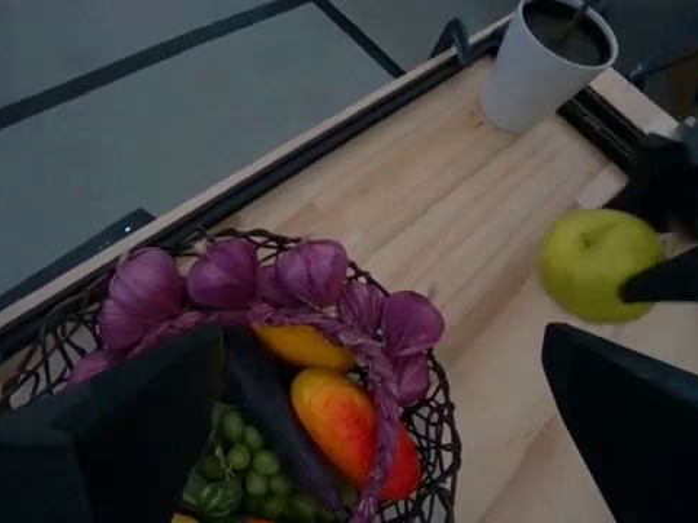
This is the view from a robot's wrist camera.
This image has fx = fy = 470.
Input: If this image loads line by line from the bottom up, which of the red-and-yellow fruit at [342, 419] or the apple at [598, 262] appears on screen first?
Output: the red-and-yellow fruit
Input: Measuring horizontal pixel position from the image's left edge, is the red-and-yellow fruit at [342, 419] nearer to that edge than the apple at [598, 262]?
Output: yes
